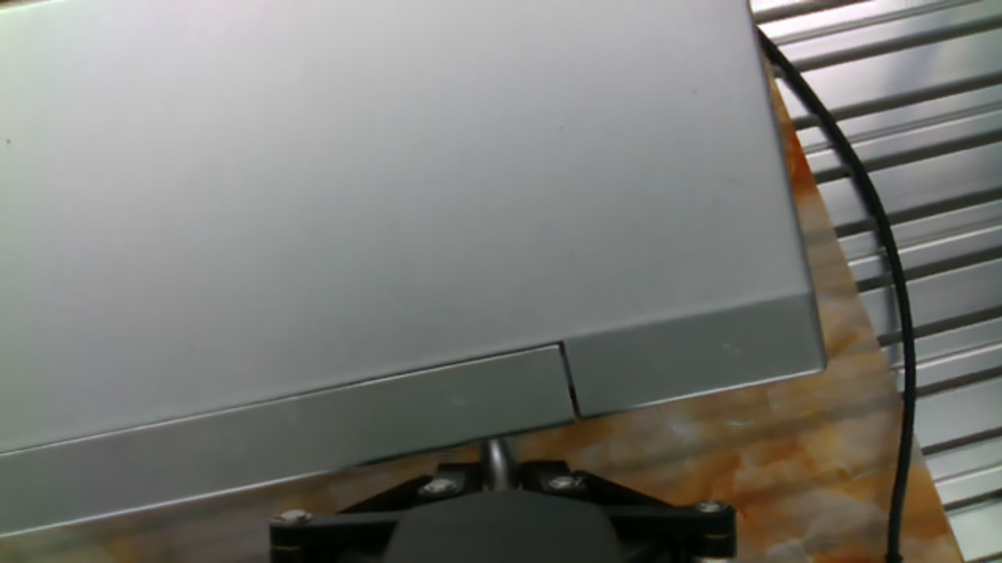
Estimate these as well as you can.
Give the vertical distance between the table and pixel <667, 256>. It's 10.7 inches up.
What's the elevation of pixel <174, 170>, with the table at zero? Its height is 10.8 inches.
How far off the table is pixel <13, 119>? It's 10.8 inches up.
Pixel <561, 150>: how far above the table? It's 10.8 inches up.
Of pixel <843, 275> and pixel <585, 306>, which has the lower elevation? It's pixel <843, 275>.
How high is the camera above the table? The camera is at 19.1 inches.
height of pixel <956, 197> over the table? Its height is 0.0 inches.
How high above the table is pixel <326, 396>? It's 10.7 inches up.
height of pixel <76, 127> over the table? Its height is 10.8 inches.
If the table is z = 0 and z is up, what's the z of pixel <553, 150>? It's 10.8 inches up.
